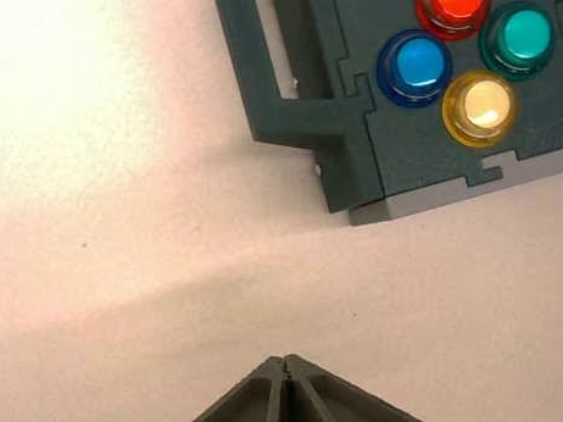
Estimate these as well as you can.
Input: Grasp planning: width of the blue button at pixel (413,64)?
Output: Approximately 3.1 cm
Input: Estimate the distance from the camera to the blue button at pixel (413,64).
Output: Approximately 21.6 cm
